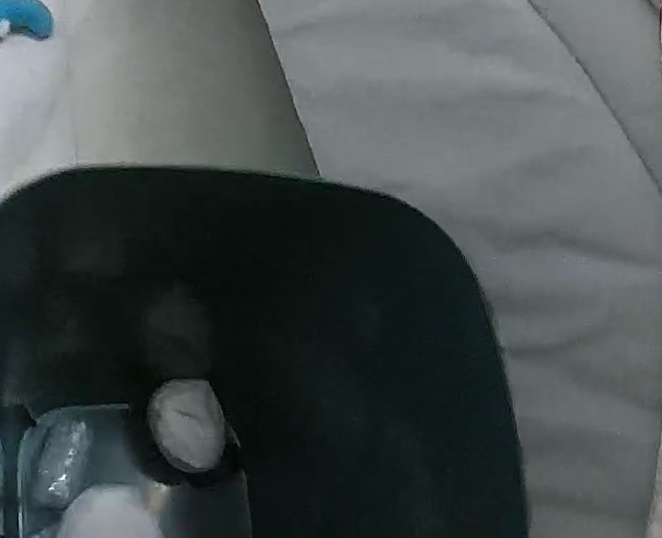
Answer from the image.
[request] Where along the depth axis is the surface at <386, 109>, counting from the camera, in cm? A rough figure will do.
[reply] 34 cm
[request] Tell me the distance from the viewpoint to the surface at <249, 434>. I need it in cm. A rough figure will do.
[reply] 47 cm
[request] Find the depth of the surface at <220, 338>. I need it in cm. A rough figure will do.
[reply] 39 cm
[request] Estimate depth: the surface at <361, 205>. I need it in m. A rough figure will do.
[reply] 0.28 m
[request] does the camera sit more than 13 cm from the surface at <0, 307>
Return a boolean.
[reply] true
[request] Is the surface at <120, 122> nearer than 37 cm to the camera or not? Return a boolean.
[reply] false
